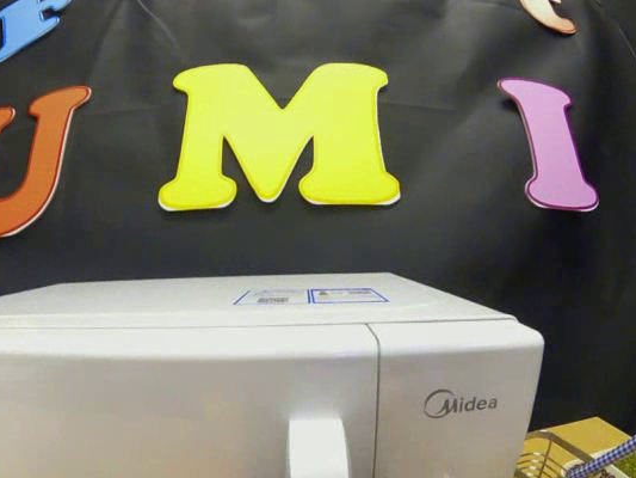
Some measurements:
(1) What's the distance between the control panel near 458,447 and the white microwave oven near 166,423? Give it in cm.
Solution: About 11.8 cm
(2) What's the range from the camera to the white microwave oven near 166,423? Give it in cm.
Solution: About 11.8 cm
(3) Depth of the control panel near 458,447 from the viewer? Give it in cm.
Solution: About 12.5 cm
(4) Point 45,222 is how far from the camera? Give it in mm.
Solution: About 489 mm
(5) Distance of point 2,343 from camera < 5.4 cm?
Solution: No
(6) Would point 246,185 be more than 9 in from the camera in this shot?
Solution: Yes
